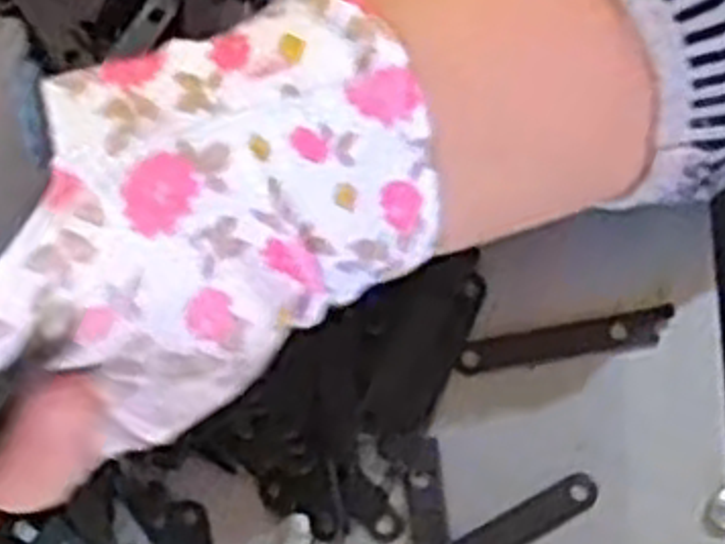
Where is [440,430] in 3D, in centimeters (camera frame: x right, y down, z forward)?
(1.9, 3.8, 32.0)

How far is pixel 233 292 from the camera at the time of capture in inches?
9.88

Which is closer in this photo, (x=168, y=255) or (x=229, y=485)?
(x=168, y=255)

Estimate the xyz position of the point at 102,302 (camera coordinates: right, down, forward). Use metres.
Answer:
(-0.045, 0.005, 0.233)

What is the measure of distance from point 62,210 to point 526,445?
0.138 m

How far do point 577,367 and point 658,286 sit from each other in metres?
0.028

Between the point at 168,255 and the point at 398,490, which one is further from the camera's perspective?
the point at 398,490

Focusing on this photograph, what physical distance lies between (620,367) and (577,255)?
0.097 ft

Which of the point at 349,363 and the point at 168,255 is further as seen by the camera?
the point at 349,363

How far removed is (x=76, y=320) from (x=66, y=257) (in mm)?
12

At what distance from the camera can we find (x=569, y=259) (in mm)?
330

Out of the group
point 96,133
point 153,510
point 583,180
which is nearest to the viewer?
point 96,133

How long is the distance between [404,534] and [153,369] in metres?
0.085

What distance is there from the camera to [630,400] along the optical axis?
0.319 meters

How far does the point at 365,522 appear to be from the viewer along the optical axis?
315mm

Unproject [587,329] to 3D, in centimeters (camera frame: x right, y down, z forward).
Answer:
(5.5, 1.4, 32.5)

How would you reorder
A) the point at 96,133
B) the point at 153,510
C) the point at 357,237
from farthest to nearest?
the point at 153,510, the point at 357,237, the point at 96,133

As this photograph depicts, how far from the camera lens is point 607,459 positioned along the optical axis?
315mm

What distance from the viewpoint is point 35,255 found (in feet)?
0.742

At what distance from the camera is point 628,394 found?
0.319 metres

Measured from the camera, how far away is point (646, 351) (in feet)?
1.054

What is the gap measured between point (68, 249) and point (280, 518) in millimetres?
114

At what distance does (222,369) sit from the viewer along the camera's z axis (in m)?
0.261
